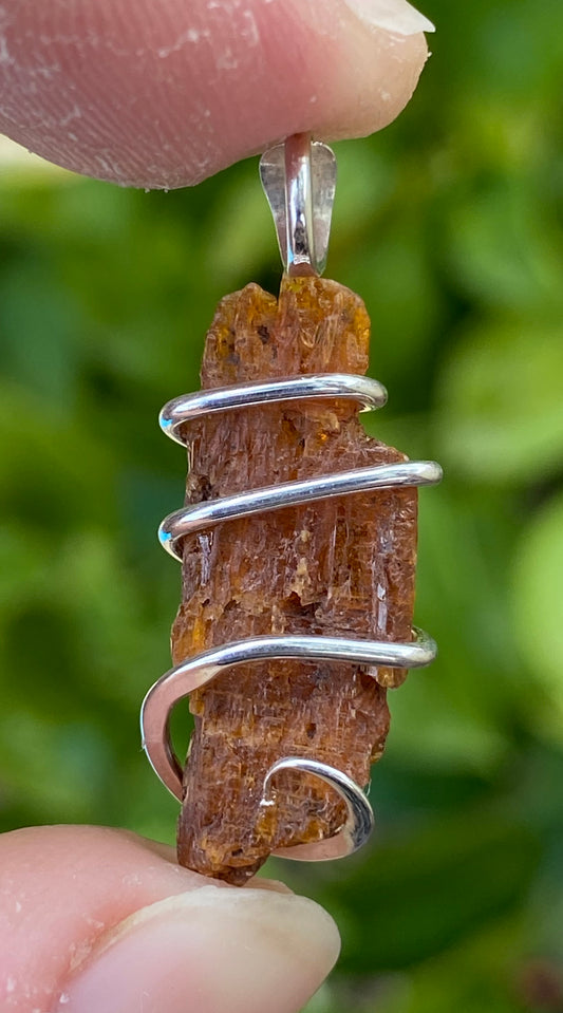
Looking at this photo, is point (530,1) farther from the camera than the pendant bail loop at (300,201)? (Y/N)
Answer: Y.
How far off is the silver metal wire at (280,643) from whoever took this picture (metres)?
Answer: 0.077m.
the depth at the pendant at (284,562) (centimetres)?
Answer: 8.0cm.
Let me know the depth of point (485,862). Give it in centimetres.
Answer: 10.9cm.
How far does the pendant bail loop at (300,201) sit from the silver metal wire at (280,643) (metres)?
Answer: 0.023m.
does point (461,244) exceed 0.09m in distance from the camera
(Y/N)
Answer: Y.
